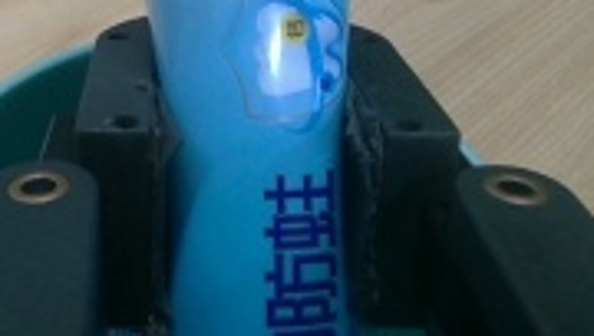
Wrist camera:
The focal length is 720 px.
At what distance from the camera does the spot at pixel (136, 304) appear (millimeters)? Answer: ~83 millimeters
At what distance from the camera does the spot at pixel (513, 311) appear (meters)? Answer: ~0.066 meters
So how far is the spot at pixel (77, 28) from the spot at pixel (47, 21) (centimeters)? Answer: ~1.1 centimeters
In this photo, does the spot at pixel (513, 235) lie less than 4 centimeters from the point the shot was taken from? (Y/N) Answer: N
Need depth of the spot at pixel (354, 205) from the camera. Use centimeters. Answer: ~8.9 centimeters
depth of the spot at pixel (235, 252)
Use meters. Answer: ~0.086 meters
